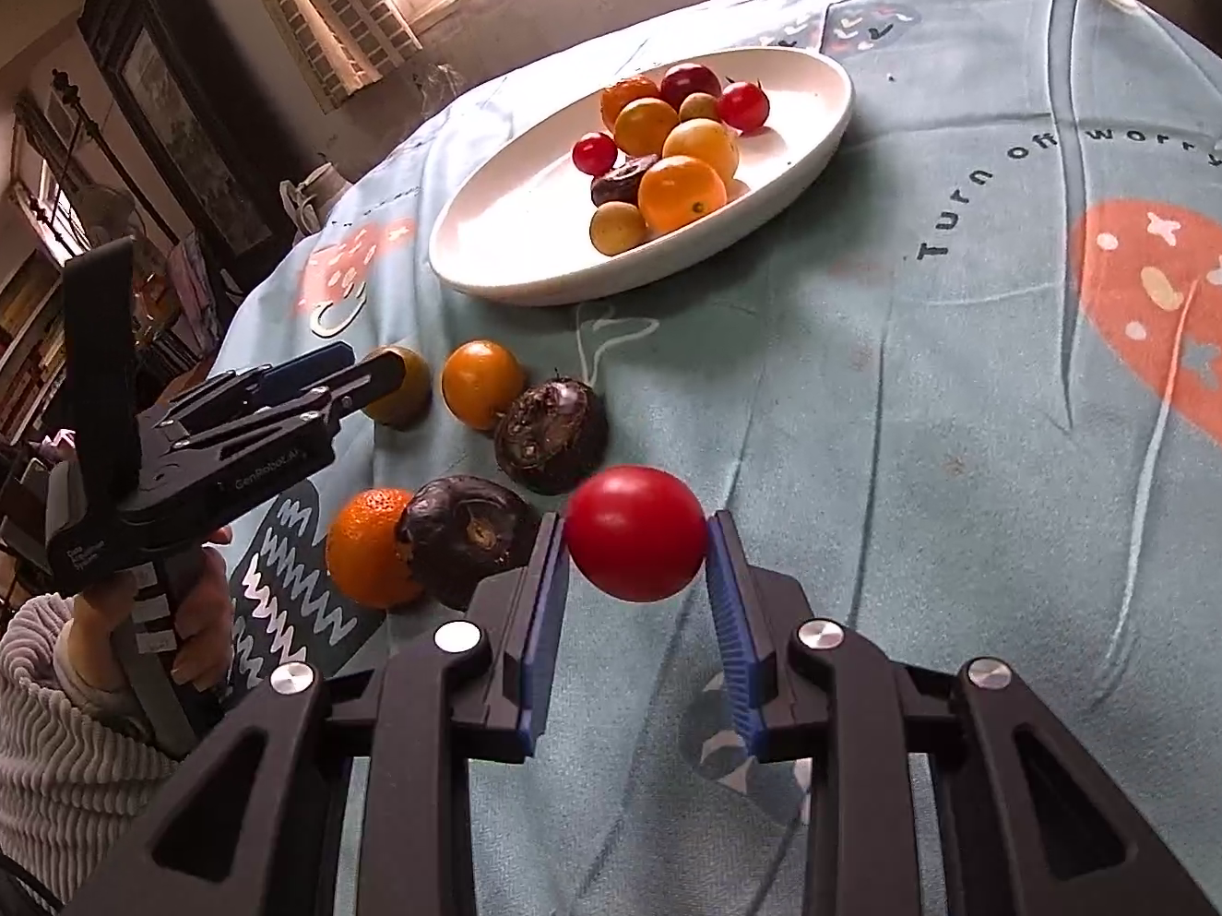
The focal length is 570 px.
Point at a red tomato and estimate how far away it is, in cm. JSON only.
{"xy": [636, 532], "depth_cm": 10.7}
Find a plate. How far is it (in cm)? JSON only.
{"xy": [502, 263], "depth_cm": 31.1}
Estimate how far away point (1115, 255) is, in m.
0.136
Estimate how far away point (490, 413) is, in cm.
21.7
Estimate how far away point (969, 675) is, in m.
0.062
